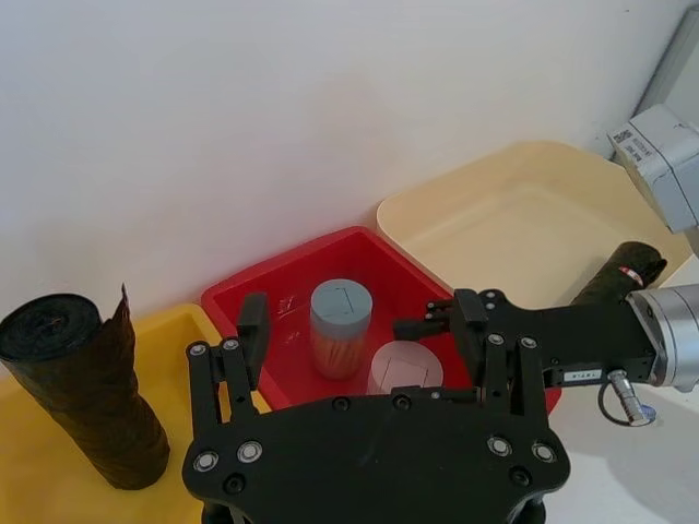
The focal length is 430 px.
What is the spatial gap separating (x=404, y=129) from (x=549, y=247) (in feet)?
0.826

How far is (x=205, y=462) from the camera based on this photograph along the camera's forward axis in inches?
4.09

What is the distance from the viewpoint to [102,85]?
0.246m

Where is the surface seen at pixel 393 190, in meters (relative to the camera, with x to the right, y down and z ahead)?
(0.046, -0.070, 0.467)

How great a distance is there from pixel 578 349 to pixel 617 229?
0.413 metres

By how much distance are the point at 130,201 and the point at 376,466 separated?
264 mm

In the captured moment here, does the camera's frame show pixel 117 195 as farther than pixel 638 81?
No

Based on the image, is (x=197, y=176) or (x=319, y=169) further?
(x=319, y=169)

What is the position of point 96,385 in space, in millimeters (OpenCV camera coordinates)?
(-133, 68, 223)

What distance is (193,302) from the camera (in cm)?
37.8

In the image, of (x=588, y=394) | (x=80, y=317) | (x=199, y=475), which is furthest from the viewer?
(x=588, y=394)

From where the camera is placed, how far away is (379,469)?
0.328 ft

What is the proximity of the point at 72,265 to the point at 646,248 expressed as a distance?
54.8 centimetres

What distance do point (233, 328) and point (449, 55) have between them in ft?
1.032

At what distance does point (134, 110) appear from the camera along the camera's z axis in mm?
264

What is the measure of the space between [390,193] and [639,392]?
30.4 cm

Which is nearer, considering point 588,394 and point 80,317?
point 80,317

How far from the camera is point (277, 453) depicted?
0.341ft

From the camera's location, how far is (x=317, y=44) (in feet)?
1.034

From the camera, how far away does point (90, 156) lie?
26.2cm

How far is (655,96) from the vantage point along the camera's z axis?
29.06 inches

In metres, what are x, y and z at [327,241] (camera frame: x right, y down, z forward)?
(-0.024, -0.013, 0.418)

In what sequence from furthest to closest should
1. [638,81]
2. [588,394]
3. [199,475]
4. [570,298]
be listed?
[638,81] > [570,298] > [588,394] > [199,475]
